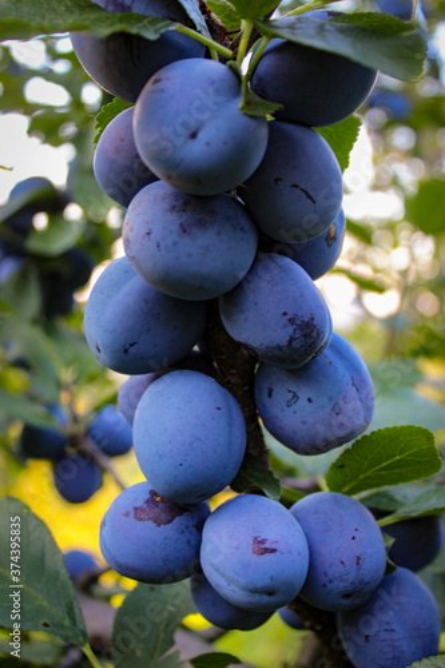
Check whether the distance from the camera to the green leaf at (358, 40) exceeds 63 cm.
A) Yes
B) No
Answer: B
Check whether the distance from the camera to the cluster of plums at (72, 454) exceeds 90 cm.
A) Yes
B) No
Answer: B
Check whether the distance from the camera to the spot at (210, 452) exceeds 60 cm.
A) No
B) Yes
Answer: A
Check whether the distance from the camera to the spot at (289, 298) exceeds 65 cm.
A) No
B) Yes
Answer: A
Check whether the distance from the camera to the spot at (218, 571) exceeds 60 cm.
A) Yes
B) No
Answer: B
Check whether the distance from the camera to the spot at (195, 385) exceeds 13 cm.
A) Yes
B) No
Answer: A
